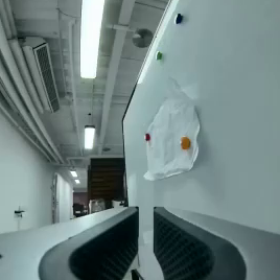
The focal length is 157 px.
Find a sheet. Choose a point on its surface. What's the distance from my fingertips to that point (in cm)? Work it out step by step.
Where the fingertips would meet: pixel (137, 196), depth ≈ 10.7 cm
Sheet: pixel (173, 139), depth ≈ 39.4 cm
Forward = object depth - fingertip depth = 39.4 - 10.7 = 28.7 cm
Right of the fingertips ≈ 7.2 cm
Down from the fingertips ≈ -1.0 cm
Straight-line distance = √(forward² + right² + down²) = √(28.7² + 7.2² + (-1.0)²) = 29.6 cm
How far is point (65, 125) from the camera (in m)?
3.306
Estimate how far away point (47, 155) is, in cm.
395.0
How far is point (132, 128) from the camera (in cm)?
80.2
